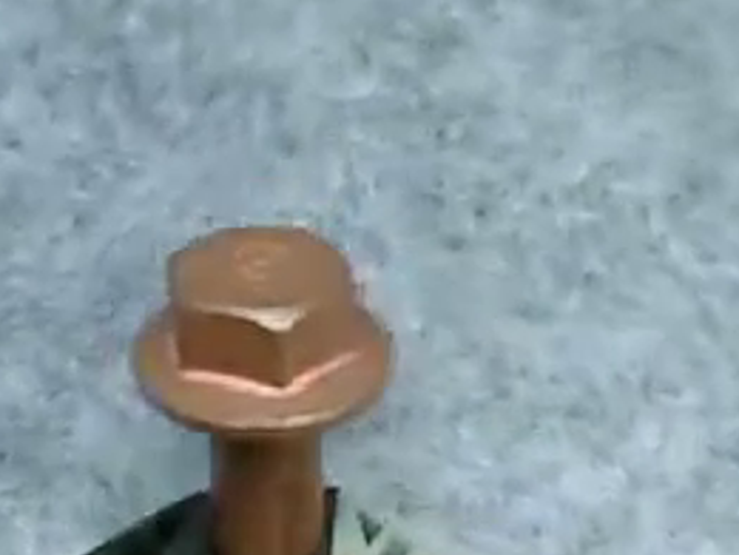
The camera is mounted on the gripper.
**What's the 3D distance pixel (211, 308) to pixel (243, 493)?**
2.1cm.

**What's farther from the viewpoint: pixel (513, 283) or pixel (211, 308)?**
Pixel (513, 283).

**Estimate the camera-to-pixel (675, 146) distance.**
11.4cm.

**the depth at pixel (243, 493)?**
10.8cm.

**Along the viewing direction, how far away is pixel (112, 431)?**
12.1cm.

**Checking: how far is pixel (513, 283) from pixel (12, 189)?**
4.6cm.

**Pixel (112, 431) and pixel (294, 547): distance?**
2.2cm.

